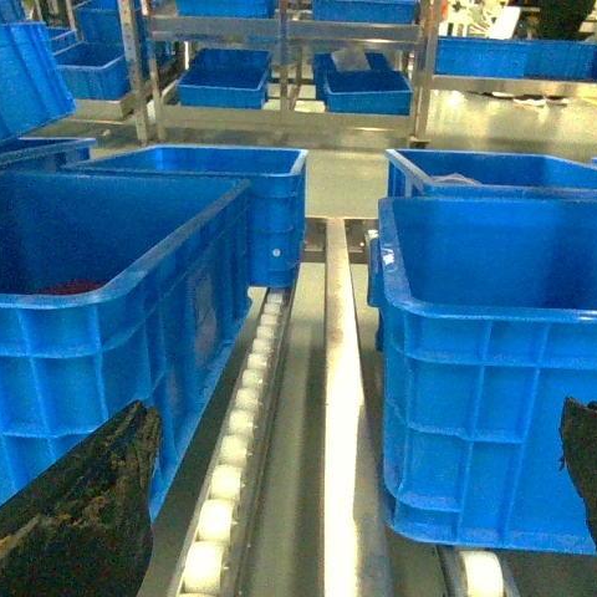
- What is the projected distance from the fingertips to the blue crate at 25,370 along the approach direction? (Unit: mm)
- approximately 124 millimetres
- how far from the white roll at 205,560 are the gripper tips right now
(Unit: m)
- approximately 0.271 metres
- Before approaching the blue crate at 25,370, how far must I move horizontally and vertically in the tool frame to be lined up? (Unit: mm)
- left by 157 millimetres; down by 81 millimetres
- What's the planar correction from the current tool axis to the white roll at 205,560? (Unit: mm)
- left by 84 millimetres; down by 229 millimetres
